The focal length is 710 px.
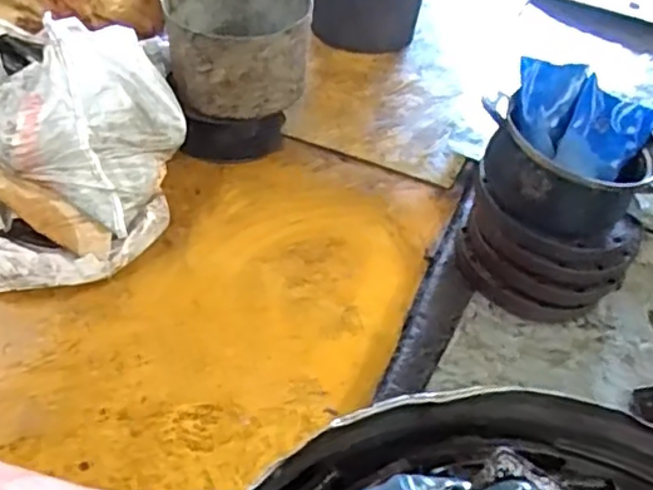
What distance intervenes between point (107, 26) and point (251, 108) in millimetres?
305

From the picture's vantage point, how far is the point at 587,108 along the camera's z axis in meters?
1.137

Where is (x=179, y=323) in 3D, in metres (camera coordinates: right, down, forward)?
(-0.238, 0.127, 1.136)

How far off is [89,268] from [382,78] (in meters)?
0.867

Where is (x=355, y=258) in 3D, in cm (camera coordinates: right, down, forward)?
(4.9, 2.4, 129.8)

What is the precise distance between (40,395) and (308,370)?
0.405 metres

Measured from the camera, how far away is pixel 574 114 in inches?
44.34

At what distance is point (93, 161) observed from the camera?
3.908ft

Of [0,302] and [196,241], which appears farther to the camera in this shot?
[196,241]

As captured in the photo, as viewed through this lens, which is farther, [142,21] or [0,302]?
[142,21]

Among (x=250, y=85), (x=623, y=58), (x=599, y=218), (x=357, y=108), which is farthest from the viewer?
(x=623, y=58)

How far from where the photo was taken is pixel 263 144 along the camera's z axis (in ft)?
4.869

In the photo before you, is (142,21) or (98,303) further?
(142,21)

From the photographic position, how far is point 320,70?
168.9cm

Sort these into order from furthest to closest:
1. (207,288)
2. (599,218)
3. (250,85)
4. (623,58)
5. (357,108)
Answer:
(623,58)
(357,108)
(250,85)
(207,288)
(599,218)

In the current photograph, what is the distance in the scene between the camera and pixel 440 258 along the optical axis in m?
1.270

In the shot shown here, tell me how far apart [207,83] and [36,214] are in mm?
394

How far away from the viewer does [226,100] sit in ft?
4.388

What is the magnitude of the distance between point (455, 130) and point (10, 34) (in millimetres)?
884

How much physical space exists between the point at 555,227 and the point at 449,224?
0.268 meters

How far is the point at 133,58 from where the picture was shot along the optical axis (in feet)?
4.158

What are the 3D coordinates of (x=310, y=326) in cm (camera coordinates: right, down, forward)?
(-2.9, 13.4, 118.1)

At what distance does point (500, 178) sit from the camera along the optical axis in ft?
3.652
